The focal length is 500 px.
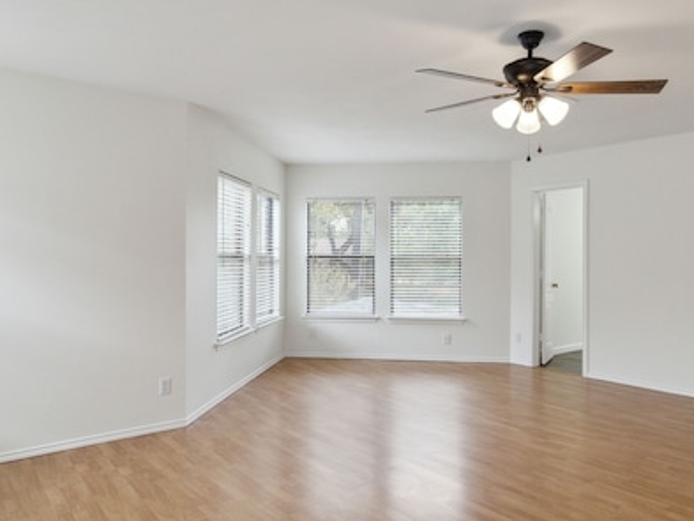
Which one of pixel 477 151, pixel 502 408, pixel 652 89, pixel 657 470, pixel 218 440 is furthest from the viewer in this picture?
pixel 477 151

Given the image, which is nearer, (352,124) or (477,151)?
(352,124)

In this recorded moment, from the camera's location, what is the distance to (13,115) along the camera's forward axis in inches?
138

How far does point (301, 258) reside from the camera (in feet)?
22.5

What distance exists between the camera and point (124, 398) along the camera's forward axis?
3.91 metres

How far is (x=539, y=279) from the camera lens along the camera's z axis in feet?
20.4

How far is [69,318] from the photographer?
368 centimetres

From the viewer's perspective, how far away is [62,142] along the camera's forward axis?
3668 millimetres

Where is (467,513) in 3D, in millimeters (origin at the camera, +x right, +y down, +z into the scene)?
(656, 1368, 2668)

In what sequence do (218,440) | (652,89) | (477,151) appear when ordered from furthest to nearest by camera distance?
(477,151), (218,440), (652,89)

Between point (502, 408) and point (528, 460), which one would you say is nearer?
point (528, 460)

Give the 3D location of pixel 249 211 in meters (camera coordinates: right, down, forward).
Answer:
(-1.05, -0.54, 5.60)

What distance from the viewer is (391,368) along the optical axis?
20.4ft

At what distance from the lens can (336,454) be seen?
3.52 m

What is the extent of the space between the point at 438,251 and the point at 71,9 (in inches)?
194

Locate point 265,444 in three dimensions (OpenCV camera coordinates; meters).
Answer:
(-0.59, 1.36, 3.73)

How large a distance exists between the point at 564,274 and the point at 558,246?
44cm

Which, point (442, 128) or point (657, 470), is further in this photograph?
point (442, 128)

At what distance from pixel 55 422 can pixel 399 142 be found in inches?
158

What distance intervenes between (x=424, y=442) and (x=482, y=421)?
74 cm

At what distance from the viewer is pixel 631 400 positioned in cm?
481

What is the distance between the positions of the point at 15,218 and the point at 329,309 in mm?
4030

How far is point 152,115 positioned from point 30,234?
125 cm
